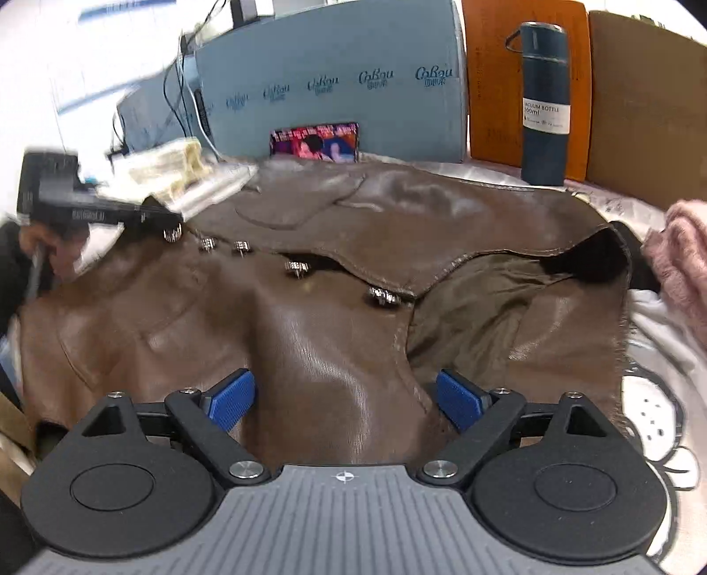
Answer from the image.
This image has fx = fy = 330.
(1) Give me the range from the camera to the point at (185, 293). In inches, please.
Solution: 9 inches
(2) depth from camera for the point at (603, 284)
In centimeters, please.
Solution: 17 centimeters
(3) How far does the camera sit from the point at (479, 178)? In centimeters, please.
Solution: 39 centimeters
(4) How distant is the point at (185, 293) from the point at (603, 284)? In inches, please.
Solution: 12 inches
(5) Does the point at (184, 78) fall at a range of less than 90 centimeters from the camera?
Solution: yes
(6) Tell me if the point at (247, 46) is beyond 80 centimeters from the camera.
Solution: no
